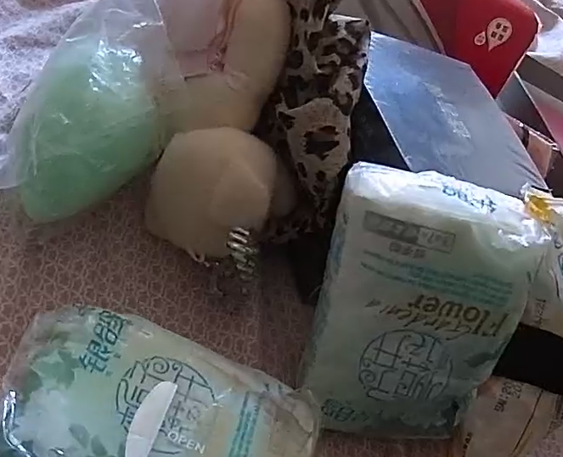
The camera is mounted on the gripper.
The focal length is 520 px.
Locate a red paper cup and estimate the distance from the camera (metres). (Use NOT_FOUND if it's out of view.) NOT_FOUND
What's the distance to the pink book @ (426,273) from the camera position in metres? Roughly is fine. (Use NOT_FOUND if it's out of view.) NOT_FOUND
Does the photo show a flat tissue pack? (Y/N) Y
